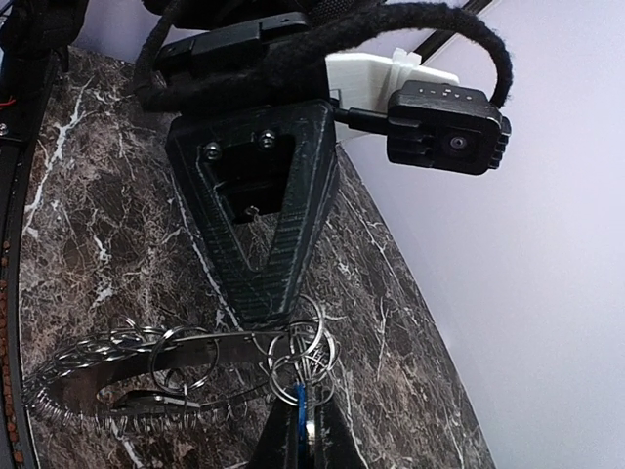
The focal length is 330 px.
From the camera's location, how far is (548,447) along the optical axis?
1.542 ft

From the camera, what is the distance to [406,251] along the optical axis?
2.531 ft

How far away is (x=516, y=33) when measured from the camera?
58.8cm

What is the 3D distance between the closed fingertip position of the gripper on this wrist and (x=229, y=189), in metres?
0.084

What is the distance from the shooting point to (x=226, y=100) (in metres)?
0.118

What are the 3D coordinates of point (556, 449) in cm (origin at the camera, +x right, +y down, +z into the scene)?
(52.7, 44.6, 45.6)

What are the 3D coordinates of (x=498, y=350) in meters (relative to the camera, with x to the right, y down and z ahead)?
(0.410, 0.241, 0.593)

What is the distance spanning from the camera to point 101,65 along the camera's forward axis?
425 mm

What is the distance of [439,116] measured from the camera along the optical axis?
0.392 ft

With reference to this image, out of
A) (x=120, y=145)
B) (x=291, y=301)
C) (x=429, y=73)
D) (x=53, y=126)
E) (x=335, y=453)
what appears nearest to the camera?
(x=335, y=453)

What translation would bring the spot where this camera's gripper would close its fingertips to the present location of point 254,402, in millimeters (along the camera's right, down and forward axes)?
(-49, 115, 212)

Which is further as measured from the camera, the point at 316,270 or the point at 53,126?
the point at 316,270

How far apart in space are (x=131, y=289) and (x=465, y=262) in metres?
0.643

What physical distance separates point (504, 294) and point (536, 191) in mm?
222

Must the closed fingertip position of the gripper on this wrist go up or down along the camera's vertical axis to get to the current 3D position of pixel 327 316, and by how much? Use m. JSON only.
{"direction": "down", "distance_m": 0.060}

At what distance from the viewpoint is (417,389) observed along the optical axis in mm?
493

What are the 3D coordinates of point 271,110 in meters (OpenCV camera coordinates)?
(-0.011, -0.046, 0.117)

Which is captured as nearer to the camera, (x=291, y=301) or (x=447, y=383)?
(x=291, y=301)

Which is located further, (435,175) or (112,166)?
(435,175)

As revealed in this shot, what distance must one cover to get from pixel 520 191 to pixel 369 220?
34.1cm

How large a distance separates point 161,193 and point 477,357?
0.675 meters

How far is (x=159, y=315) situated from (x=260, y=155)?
238 millimetres

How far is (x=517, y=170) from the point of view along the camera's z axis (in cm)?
59.9

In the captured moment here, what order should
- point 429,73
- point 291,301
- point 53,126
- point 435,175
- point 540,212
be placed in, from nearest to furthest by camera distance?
1. point 291,301
2. point 429,73
3. point 53,126
4. point 540,212
5. point 435,175

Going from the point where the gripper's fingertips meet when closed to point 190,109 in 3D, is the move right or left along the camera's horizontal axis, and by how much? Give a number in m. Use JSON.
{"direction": "left", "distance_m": 0.045}

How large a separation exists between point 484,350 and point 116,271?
687 mm

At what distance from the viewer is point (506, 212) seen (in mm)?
613
